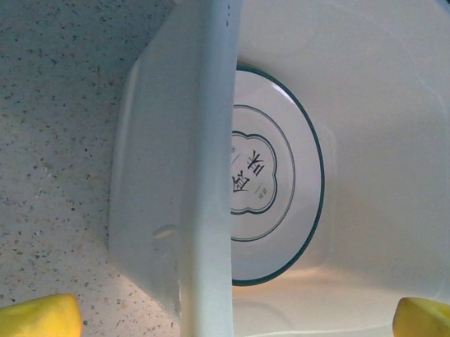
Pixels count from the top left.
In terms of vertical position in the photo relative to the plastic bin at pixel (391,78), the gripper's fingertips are further down.
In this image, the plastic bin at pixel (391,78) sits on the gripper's right.
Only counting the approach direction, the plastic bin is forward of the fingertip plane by 24.6 centimetres.
